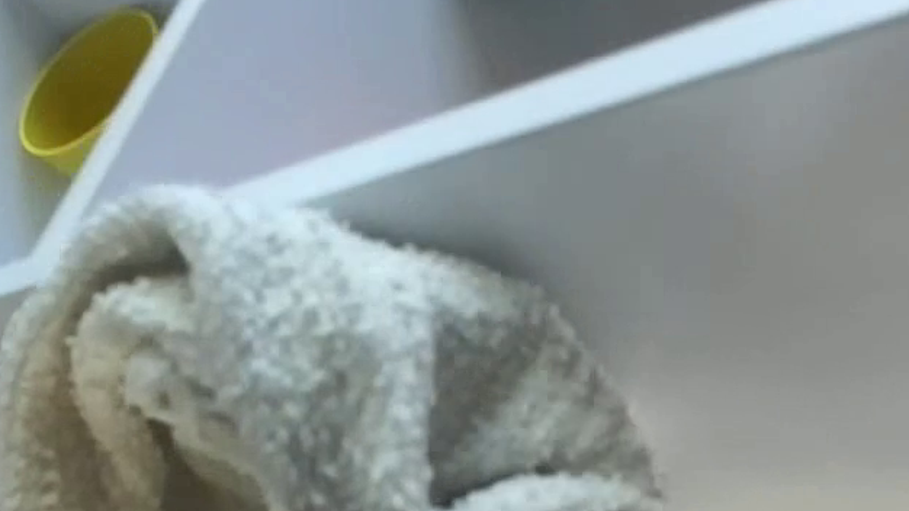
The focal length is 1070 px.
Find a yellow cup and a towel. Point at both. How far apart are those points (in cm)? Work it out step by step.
Yellow cup: at (87, 76), depth ≈ 45.0 cm
Towel: at (312, 413), depth ≈ 11.9 cm
Gap across the image ≈ 17.8 cm
Depth gap = 45.0 - 11.9 = 33.1 cm
Total distance = √(gap across the image² + depth gap²) = √(17.8² + 33.1²) = 37.6 cm
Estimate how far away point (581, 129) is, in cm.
11.7
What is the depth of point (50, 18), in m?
0.460
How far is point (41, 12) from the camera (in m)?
0.457
